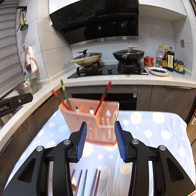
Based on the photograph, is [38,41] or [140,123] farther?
[38,41]

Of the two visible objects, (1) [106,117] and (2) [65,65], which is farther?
(2) [65,65]

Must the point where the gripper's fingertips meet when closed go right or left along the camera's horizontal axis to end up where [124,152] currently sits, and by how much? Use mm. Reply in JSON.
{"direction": "right", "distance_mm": 17}

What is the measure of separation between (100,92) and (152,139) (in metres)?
0.562

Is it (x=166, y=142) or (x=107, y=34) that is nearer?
(x=166, y=142)

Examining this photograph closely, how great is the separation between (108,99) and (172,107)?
0.595m

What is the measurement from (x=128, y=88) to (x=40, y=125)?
2.407ft

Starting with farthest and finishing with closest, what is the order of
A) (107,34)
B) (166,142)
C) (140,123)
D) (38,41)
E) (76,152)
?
(107,34) > (38,41) > (140,123) > (166,142) > (76,152)

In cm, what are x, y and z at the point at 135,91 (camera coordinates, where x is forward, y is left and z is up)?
(68.3, -28.6, 5.5)

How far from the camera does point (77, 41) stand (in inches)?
40.81

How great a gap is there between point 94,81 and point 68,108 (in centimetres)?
44.7

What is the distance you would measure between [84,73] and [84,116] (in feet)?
2.392

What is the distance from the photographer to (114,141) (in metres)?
0.289

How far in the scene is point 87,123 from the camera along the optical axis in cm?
25.5

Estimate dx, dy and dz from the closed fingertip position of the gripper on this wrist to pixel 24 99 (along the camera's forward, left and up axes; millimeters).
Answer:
(1, 136, 40)

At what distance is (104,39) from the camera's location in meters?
0.985

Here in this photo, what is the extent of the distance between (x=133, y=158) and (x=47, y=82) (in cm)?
97.9

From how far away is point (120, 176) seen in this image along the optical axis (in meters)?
0.193

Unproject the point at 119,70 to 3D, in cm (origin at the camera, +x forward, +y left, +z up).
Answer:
(83.9, -19.9, 25.9)

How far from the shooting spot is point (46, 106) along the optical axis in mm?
664

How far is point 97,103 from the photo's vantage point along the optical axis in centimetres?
28.7

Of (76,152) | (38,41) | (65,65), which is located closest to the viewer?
(76,152)

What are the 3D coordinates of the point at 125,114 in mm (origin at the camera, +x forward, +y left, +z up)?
(395, -120, -72)

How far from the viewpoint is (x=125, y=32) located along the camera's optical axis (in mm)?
833

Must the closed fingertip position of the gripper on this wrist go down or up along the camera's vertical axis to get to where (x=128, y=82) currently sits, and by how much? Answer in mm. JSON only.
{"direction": "up", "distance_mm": 155}

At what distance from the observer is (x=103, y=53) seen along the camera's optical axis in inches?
44.35

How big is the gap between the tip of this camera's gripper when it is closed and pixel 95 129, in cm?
14.3
